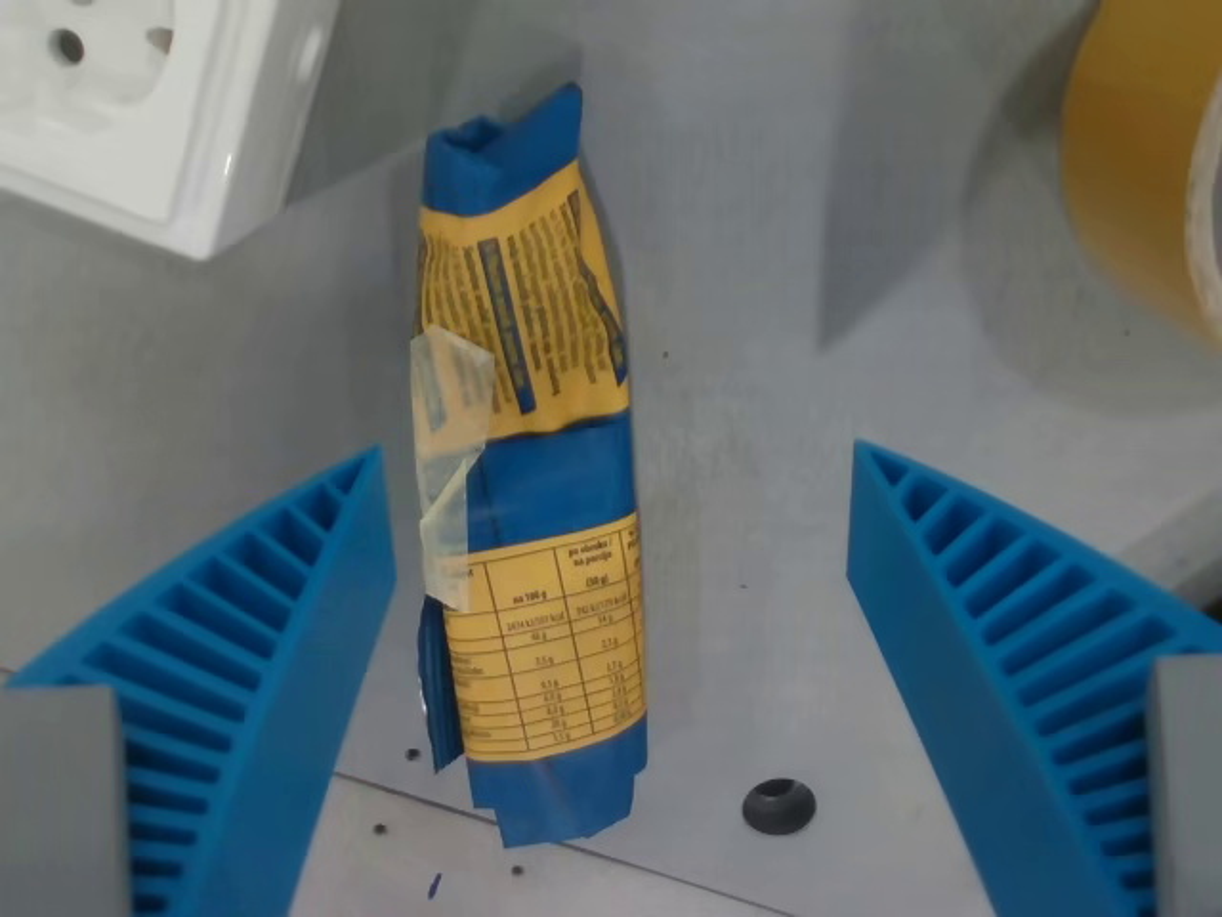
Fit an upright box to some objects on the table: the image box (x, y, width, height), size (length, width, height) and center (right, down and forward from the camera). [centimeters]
- blue and yellow wrapper: [416, 86, 231, 760]; [15.0, 4.5, 3.2]; [-1.7, 0.8, 23.1] cm

